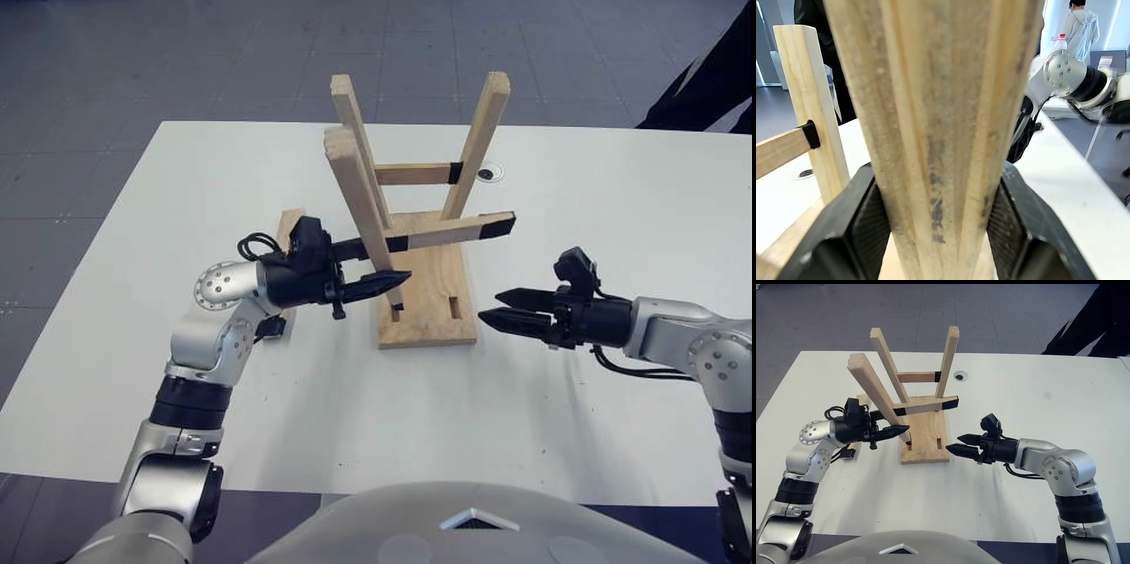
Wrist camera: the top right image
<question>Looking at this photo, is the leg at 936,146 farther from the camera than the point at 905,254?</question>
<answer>no</answer>
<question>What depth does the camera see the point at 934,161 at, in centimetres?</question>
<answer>6 centimetres, roughly.</answer>
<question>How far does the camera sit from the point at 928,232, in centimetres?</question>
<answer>The point at 928,232 sits about 7 centimetres away.</answer>
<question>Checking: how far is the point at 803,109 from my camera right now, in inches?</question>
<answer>The camera is 7 inches from the point at 803,109.</answer>
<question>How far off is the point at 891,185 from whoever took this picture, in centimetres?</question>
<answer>Estimated at 6 centimetres.</answer>
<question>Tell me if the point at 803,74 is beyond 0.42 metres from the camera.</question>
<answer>no</answer>
